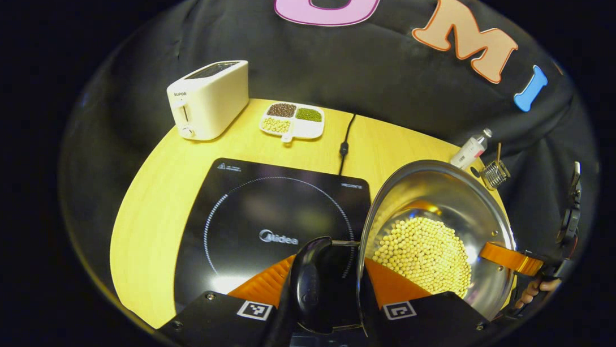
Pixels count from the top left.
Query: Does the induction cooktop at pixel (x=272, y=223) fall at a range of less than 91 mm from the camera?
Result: no
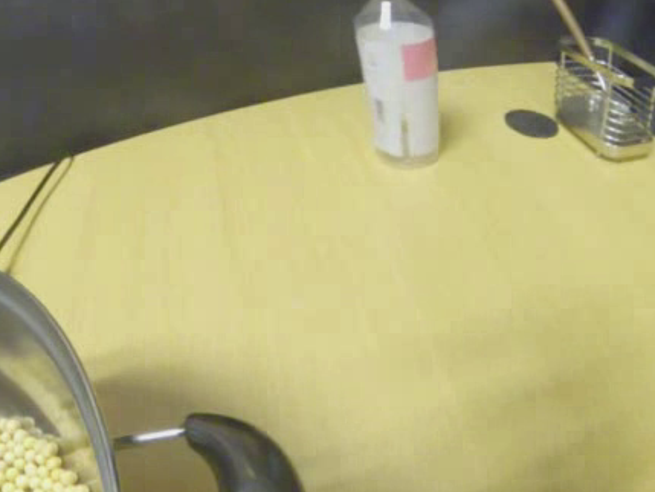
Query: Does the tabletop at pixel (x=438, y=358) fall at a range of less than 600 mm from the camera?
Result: yes
